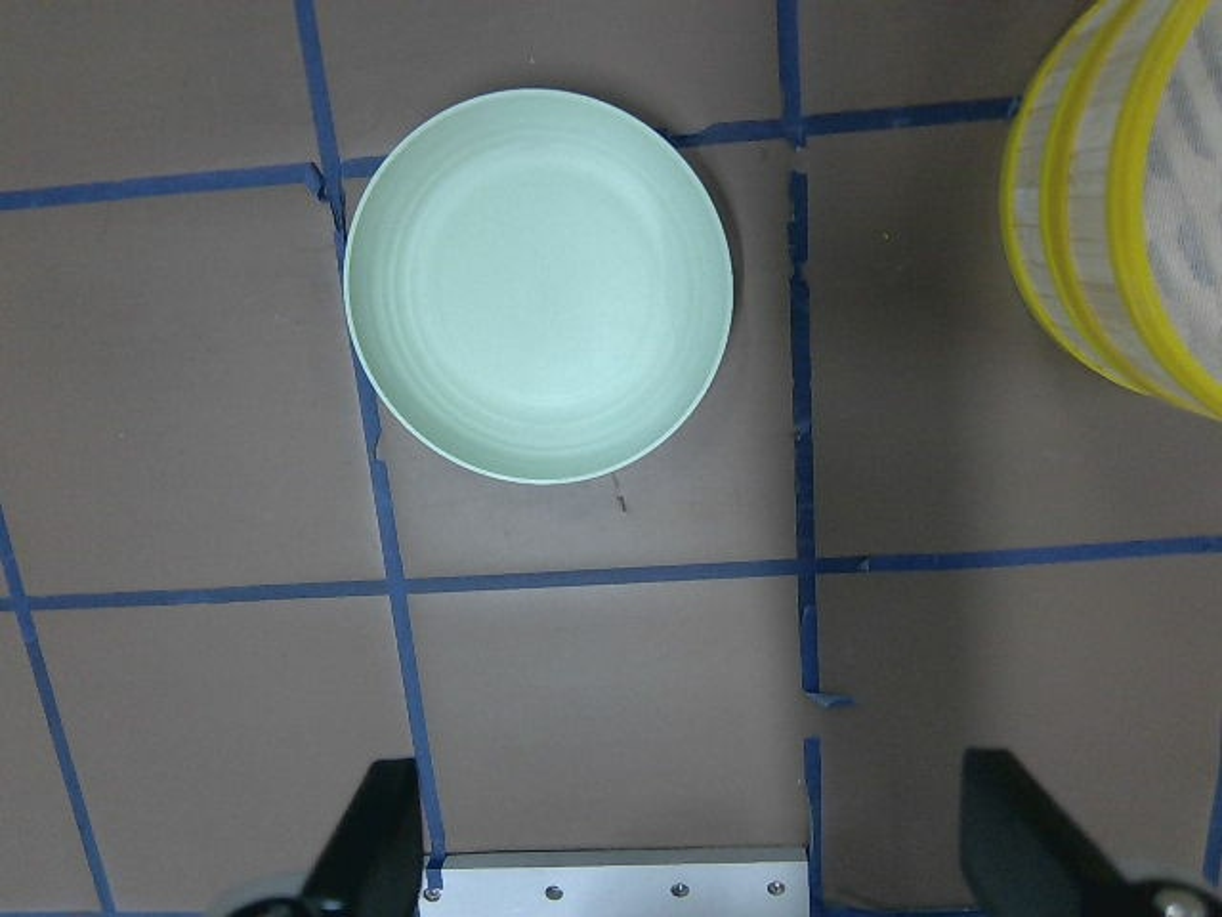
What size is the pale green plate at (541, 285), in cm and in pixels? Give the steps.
True size: about 19.8 cm
Edge pixels: (399, 147), (677, 425)
Size in the image = sqrt((677 - 399)^2 + (425 - 147)^2) = 393 px
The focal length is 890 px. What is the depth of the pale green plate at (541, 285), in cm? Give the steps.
Distance = focal length * true size / size in the image = 890 * 19.8 / 393 = 44.8 cm
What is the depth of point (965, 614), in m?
0.512
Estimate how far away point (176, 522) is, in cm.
53.2
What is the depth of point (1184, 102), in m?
0.356
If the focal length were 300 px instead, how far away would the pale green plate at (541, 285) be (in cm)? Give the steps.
Distance = focal length * true size / size in the image = 300 * 19.8 / 393 = 15.1 cm
